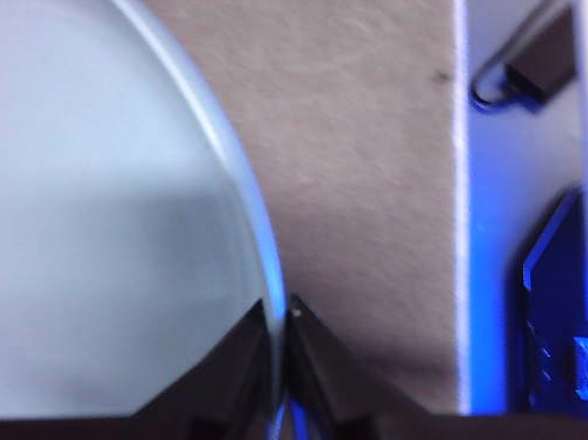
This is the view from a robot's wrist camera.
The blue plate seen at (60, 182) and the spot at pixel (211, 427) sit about 0.112 m from each other.
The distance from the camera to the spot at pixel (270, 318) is 0.117 m.
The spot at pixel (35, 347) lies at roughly 0.181 m from the camera.
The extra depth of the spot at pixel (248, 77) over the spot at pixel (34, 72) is 0.141 m.
